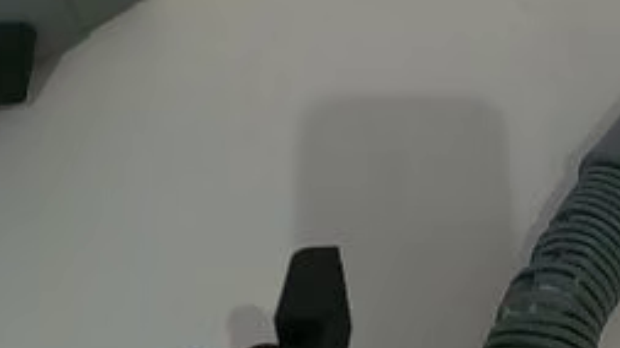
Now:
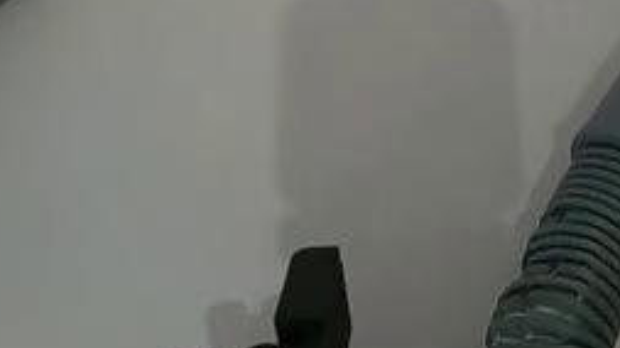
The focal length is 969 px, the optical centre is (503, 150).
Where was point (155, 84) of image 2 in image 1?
[231, 96]
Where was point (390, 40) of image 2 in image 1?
[432, 74]
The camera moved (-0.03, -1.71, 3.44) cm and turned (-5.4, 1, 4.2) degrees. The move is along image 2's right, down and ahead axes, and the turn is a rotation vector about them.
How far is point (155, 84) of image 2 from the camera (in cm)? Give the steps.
Same point in image 1: (231, 96)
Lens distortion: small
Without the rotation = (231, 96) rotated by (5.4, -1, -4.2) degrees = (204, 24)
Parallax in y = 24 − 84 = -60 px
Pixels from centre = 24 − 150 = -126 px
Depth = (focal length × move down − pixels from centre × move ahead) / parallax = (969 × (-1.71) − (-126) × 3.44) / (-60) = (-1656.99 − (-433.44)) / (-60) = -1223.55 / (-60) = 20.4 cm
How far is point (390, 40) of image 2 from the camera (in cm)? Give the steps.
Same point in image 1: (432, 74)
Lens distortion: small
Without the rotation = (432, 74) rotated by (5.4, -1, -4.2) degrees = (405, -13)
Parallax in y = -13 − 40 = -53 px
Pixels from centre = -13 − 150 = -163 px
Depth = (focal length × move down − pixels from centre × move ahead) / parallax = (969 × (-1.71) − (-163) × 3.44) / (-53) = (-1656.99 − (-560.72)) / (-53) = -1096.27 / (-53) = 20.7 cm
